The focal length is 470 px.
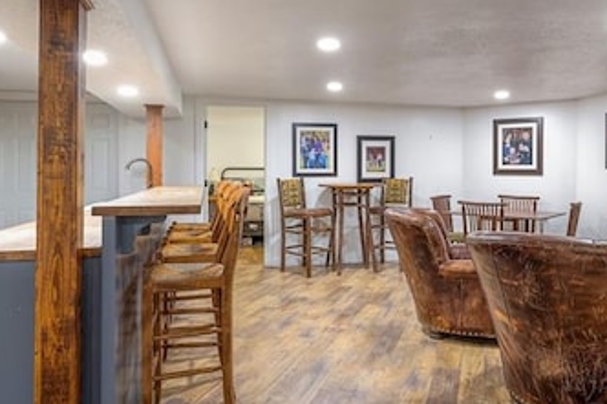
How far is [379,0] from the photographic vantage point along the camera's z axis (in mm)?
2375

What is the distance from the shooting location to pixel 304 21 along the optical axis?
2748 millimetres

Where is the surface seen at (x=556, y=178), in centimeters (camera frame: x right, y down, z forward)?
(328, -32, 585)

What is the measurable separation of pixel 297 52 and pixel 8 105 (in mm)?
4086

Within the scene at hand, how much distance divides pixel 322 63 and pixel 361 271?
9.45ft

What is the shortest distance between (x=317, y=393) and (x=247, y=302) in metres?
1.96

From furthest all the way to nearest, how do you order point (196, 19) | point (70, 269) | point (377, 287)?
point (377, 287)
point (196, 19)
point (70, 269)

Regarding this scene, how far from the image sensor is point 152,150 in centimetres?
487

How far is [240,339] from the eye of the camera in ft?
11.8

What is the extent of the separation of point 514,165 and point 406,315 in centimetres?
318

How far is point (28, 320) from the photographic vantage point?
6.39 ft

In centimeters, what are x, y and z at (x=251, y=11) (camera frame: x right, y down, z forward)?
(-28, -107, 261)

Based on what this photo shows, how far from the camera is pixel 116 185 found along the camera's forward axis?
6100 millimetres

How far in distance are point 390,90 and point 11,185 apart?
178 inches

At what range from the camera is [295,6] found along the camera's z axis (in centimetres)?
250

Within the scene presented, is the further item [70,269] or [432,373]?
[432,373]

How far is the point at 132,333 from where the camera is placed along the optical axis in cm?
242

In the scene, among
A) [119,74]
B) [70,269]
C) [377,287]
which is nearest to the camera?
[70,269]

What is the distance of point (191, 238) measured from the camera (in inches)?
122

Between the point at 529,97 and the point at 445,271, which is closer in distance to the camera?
the point at 445,271

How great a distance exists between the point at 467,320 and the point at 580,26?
6.86 feet

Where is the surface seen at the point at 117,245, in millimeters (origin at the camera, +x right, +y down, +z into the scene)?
(-732, 165, 1990)

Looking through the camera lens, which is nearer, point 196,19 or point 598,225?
point 196,19
